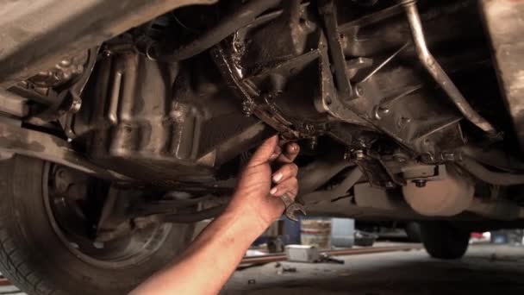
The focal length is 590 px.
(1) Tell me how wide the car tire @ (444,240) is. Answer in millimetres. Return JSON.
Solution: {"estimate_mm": 204}
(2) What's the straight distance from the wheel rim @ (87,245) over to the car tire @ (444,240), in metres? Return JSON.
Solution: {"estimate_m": 2.103}
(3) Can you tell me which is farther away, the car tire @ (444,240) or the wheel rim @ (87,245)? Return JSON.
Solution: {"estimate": "car tire"}
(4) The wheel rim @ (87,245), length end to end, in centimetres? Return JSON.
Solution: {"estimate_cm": 36.5}
